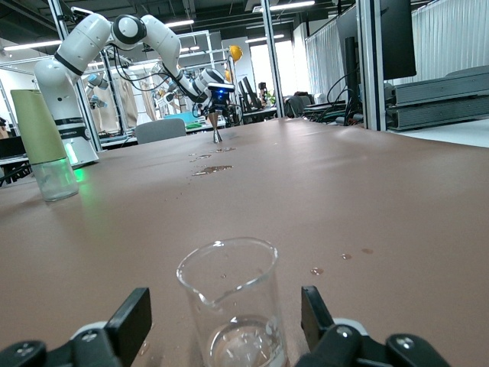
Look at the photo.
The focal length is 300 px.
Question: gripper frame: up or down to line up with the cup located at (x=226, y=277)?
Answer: Move down.

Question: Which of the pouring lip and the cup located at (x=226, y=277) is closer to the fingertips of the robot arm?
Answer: The cup is nearest.

